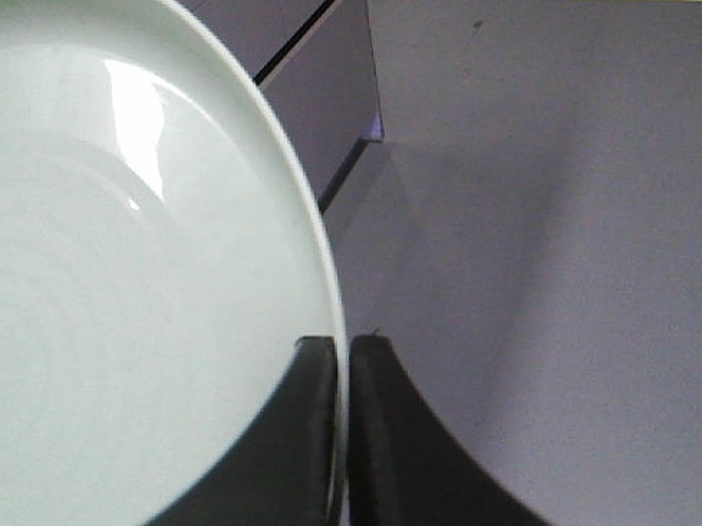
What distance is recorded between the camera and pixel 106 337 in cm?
15.2

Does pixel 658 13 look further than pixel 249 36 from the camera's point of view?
Yes

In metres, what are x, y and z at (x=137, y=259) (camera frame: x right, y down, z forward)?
(-0.046, -0.001, 0.152)

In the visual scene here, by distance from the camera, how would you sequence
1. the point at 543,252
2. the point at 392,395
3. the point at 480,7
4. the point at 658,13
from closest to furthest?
the point at 392,395 < the point at 543,252 < the point at 658,13 < the point at 480,7

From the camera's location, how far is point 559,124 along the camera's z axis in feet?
6.234

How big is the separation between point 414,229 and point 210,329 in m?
1.511

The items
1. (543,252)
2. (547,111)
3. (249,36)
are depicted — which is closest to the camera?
(249,36)

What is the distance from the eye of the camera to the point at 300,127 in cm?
148.6

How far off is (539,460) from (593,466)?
0.275ft

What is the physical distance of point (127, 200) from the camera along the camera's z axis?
153 mm

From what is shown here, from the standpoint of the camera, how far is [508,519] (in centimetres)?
7.0

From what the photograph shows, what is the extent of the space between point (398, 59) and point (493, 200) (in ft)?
2.548

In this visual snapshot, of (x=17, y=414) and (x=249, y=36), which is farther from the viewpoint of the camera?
(x=249, y=36)

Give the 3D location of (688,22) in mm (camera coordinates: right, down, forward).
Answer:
(1044, -746, 2170)

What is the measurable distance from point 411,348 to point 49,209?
1296mm

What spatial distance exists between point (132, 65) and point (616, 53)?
7.263 feet

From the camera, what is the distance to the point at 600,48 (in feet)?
7.034

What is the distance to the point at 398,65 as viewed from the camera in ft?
7.373

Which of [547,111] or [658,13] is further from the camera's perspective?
[658,13]

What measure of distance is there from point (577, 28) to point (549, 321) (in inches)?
49.61

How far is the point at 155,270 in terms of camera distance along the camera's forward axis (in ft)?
0.494

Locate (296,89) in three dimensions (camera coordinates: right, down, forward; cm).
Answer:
(-11.3, -35.7, 143.6)

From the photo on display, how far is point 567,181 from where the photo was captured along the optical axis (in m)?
1.724
